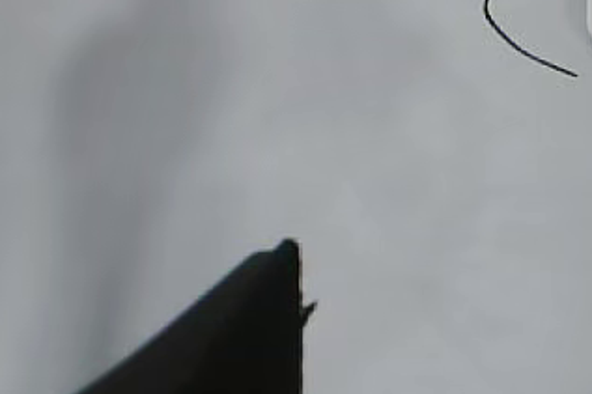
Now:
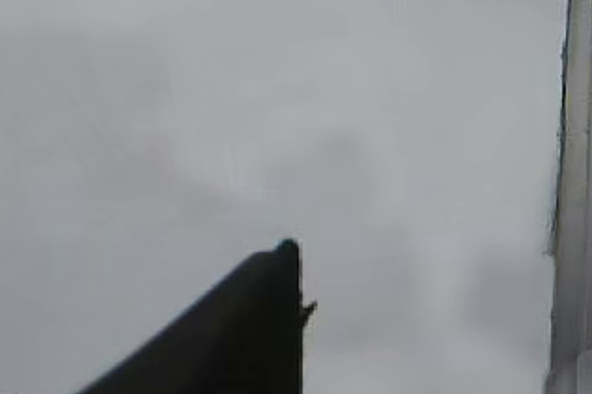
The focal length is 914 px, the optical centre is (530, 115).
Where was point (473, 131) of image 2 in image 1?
out of view
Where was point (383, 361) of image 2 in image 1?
out of view
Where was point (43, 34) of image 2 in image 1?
[277, 150]
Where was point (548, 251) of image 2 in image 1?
out of view
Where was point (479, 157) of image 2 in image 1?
out of view
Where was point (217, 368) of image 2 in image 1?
on the gripper
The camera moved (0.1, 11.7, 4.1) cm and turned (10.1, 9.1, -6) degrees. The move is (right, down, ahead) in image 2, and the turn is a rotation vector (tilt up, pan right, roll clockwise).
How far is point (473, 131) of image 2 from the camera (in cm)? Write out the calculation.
Same point in image 1: out of view, so can't triangulate
Depth by eye: about 36.9 cm
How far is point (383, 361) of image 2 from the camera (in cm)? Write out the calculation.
Same point in image 1: out of view, so can't triangulate
Depth by eye: about 31.5 cm
